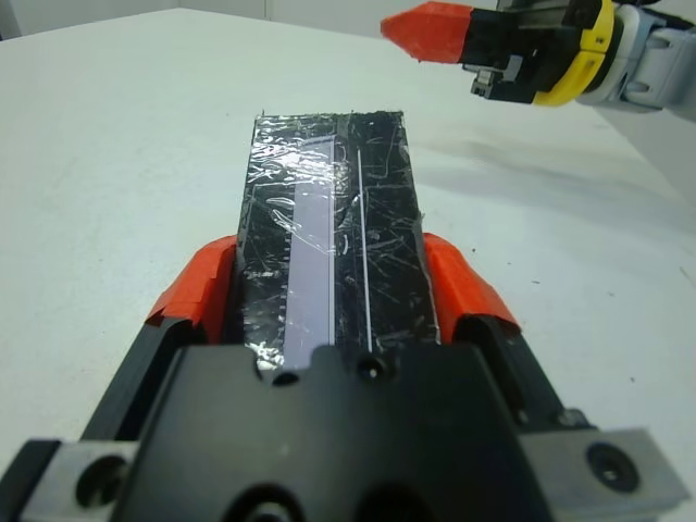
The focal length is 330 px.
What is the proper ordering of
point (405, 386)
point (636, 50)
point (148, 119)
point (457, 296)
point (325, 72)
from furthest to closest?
point (325, 72) > point (148, 119) > point (636, 50) > point (457, 296) > point (405, 386)

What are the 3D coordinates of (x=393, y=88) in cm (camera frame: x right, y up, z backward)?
(7.2, 20.3, -35.9)

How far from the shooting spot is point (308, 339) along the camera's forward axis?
8.7 centimetres

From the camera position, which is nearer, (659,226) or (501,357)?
(501,357)

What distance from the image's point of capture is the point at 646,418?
108 mm

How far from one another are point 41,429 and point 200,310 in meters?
0.063

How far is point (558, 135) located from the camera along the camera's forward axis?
0.981 feet

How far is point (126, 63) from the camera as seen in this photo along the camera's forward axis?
1.171 ft

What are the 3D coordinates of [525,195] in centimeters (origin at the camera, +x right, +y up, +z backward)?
(13.1, 5.2, -21.6)

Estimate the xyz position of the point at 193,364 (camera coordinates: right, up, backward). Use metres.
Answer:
(-0.022, -0.015, -0.054)

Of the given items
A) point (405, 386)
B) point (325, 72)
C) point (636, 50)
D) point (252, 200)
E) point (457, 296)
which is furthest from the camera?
point (325, 72)

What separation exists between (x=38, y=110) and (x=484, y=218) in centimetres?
34.6

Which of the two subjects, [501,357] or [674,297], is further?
[674,297]

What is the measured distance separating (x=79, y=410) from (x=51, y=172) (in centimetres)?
16.7

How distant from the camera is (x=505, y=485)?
1.52 inches

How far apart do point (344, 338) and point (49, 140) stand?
26.1 cm

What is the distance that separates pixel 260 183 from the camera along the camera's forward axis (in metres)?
0.124

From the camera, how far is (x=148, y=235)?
15.9 centimetres

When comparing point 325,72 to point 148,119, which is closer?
point 148,119

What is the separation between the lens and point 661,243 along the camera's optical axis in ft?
0.619

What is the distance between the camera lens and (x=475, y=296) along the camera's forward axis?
8.4 cm

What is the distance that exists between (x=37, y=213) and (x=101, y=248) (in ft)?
0.167

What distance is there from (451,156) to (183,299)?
0.234m
